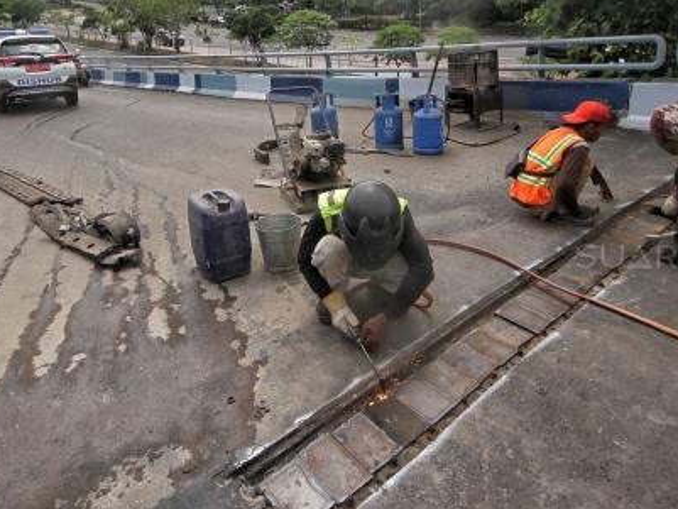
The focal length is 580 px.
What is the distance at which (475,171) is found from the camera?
6948 millimetres

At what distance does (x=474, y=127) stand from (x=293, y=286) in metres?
5.38

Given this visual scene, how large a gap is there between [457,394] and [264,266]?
2.07 meters

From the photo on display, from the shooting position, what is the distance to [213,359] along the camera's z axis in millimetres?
3529

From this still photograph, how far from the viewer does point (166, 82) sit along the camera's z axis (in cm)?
1706

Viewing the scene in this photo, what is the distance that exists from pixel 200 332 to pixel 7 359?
126cm

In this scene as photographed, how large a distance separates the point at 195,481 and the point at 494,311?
2.28m

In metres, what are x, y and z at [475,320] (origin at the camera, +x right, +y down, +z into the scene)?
(0.86, 0.43, 3.92)

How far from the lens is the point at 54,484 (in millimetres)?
2557

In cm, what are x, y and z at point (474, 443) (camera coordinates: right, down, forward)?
(62, 89, 285)

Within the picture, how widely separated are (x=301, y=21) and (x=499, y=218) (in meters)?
35.5

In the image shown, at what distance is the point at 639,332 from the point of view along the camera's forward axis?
146 inches

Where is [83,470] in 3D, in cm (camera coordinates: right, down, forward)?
(-122, 103, 264)

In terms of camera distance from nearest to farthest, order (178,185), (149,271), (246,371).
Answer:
(246,371) → (149,271) → (178,185)

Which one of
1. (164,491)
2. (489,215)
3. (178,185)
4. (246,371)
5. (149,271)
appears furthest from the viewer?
(178,185)

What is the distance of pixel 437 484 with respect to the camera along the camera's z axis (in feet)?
8.64

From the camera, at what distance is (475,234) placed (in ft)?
17.1

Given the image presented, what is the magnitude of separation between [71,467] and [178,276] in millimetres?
2187

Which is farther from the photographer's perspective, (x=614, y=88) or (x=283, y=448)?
(x=614, y=88)

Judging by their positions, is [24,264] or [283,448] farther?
[24,264]

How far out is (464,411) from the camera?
3.07m

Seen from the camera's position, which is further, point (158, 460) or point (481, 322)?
point (481, 322)

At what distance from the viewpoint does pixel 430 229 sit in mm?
5401
